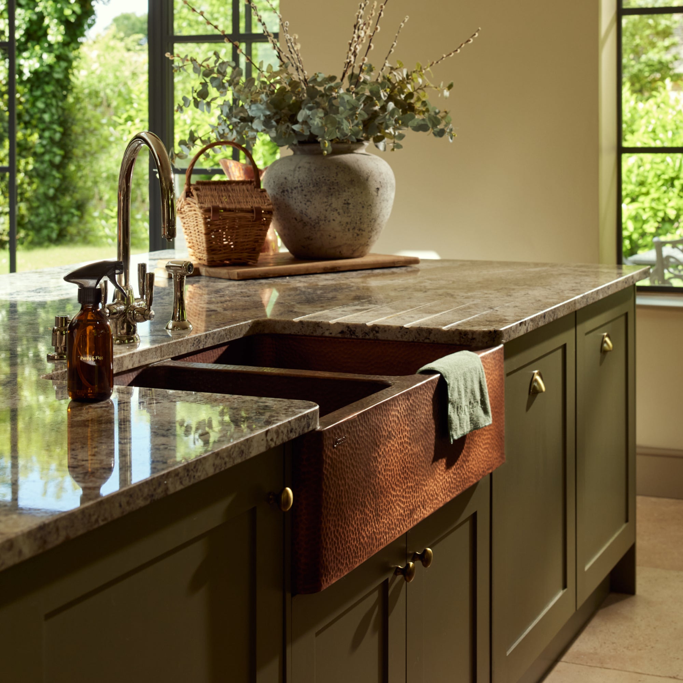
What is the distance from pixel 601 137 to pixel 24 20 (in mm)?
9186

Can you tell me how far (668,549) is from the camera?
3189mm

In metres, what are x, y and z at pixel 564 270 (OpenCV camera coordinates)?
(0.64, -0.20, 2.72)

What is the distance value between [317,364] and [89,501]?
103cm

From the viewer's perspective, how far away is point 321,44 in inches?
155

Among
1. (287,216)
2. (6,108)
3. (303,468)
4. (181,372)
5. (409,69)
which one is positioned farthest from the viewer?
(6,108)

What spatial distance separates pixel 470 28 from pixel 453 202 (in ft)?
2.21

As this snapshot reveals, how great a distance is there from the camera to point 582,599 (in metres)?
2.38

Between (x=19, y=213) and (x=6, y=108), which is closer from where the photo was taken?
(x=6, y=108)

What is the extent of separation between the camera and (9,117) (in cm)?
435

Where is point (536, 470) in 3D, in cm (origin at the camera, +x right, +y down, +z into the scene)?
(42, 28, 203)

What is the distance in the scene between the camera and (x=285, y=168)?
8.58ft

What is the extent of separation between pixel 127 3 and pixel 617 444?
10187 millimetres

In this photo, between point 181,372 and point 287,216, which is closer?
point 181,372

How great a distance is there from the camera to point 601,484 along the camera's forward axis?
2484mm

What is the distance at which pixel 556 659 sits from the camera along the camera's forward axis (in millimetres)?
2410

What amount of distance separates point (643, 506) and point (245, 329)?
2352 mm

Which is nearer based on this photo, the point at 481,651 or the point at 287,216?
the point at 481,651

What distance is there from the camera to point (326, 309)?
1.92 meters

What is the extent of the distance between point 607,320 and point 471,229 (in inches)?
55.3

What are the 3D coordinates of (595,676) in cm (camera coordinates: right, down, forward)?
(62, 82, 233)

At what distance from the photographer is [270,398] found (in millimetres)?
1402

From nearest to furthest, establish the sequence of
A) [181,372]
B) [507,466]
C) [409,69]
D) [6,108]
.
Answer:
1. [181,372]
2. [507,466]
3. [409,69]
4. [6,108]
